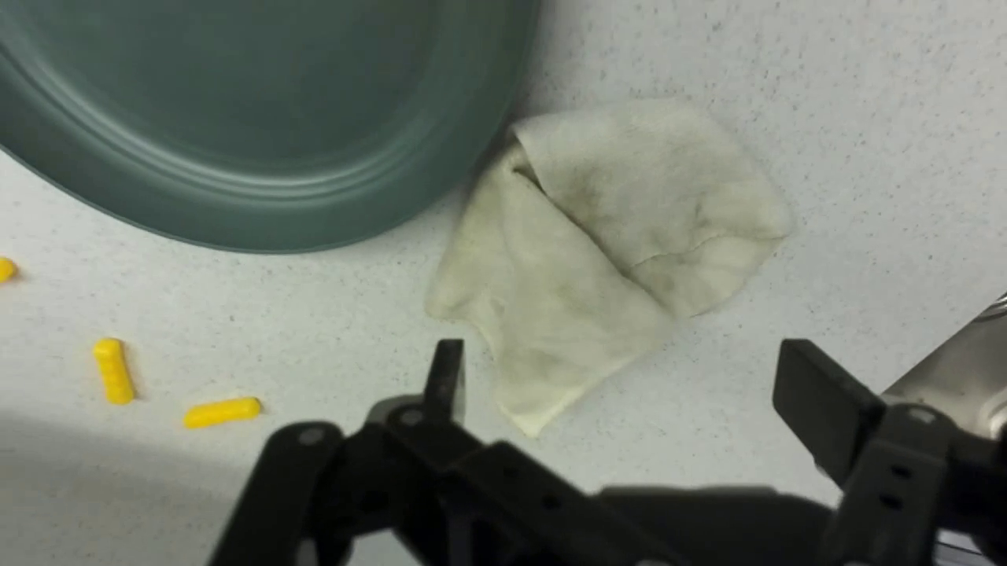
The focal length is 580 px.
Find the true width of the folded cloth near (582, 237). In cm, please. The width of the folded cloth near (582, 237) is 17.5cm.
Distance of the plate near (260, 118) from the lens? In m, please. Measured from the camera, the plate near (260, 118) is 0.275m away.
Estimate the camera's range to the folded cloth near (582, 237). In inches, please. The folded cloth near (582, 237) appears at a camera distance of 11.3in.
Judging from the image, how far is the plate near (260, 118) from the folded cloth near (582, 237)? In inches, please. In the real scene, the plate near (260, 118) and the folded cloth near (582, 237) are separated by 6.5in, point to point.
